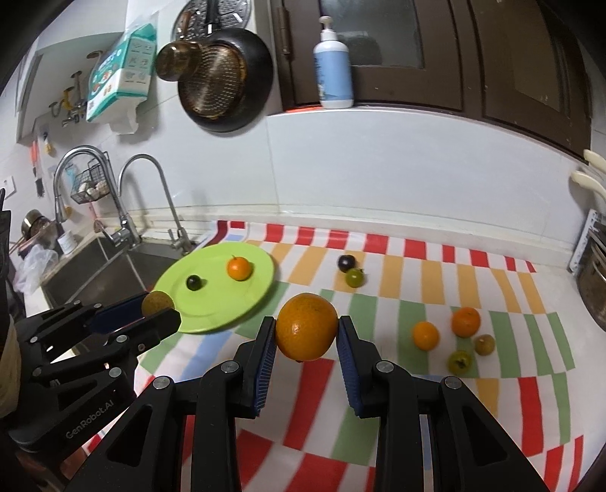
Could you tell me whether the large orange would fit into a gap 1.3 cm wide? Return a boolean.
=> false
Let me check the distance from the large orange at (306, 331) to the striped cloth at (355, 435). (Unit: centimeters) A rough figure will do. Reply in plain English.
=> The distance is about 16 cm.
Ranking the large orange and the green fruit at (459, 361) by distance from the camera, which comes out farther? Reply in plain English.
=> The green fruit, it's more distant.
The striped cloth vs the dark fruit at (345, 262), which is nearer the lens? Reply in plain English.
=> The striped cloth, it seems.
Distance of the green fruit at (459, 361) relative to the dark fruit at (345, 262) in centimeters? A rough figure will do. Reply in plain English.
=> Estimated: 23 cm.
